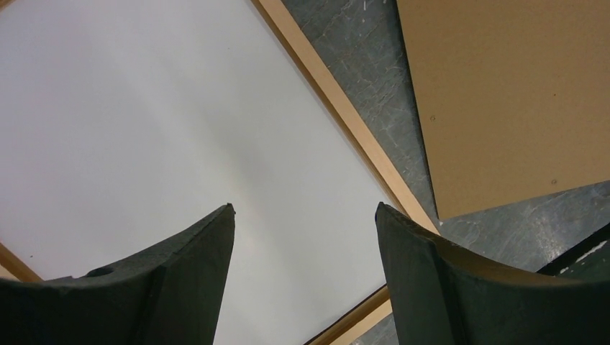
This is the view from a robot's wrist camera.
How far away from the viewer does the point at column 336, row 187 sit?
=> 30.9 cm
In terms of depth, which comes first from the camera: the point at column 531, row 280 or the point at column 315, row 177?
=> the point at column 531, row 280
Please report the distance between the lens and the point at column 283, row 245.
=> 31.2 cm
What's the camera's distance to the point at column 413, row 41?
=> 29.0 cm
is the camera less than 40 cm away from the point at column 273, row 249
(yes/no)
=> yes
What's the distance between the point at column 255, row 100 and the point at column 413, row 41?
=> 15.8 cm
